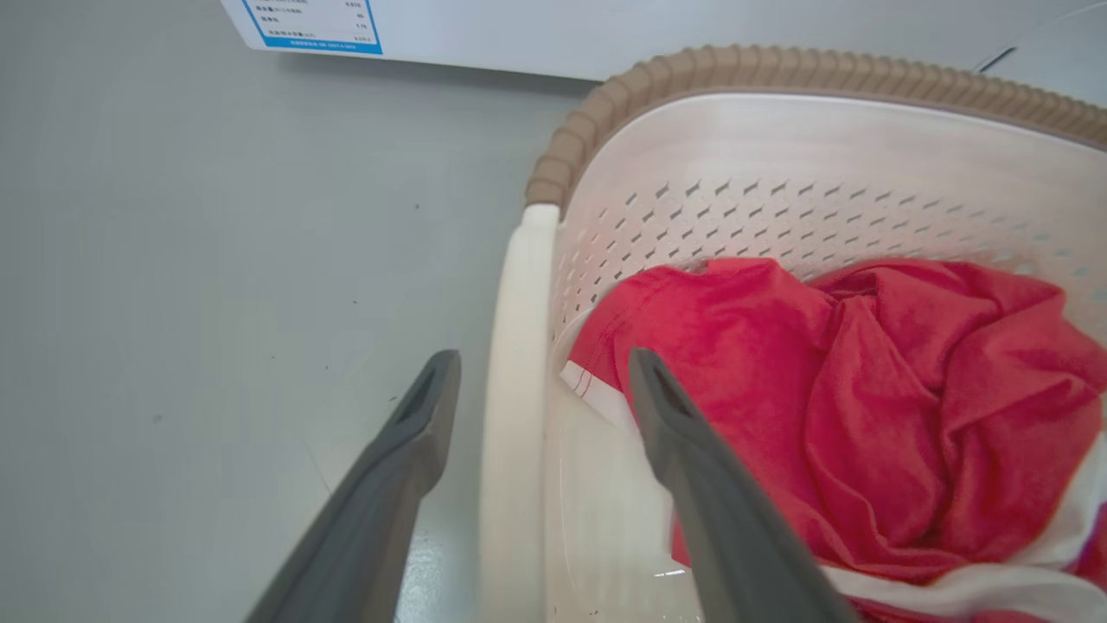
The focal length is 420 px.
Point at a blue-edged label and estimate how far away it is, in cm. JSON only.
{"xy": [301, 24], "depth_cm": 20.7}
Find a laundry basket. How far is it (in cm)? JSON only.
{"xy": [820, 161], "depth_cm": 15.2}
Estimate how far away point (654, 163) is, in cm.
14.2
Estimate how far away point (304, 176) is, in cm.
25.5
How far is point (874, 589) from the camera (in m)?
0.151
